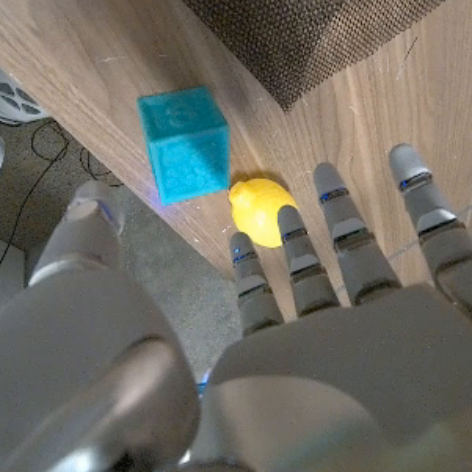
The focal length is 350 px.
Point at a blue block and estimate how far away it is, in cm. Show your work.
Location: (184, 124)
Endpoints: (149, 152), (227, 135)
Span in pixels = √((227 - 149)² + (152 - 135)²) = 80 px
Real span ≈ 5.5 cm
Distance = focal length · real span / span in pixels = 350 · 5.5 / 80 = 24.1 cm
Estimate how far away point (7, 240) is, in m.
1.526
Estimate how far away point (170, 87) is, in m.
0.263
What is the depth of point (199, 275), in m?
1.206
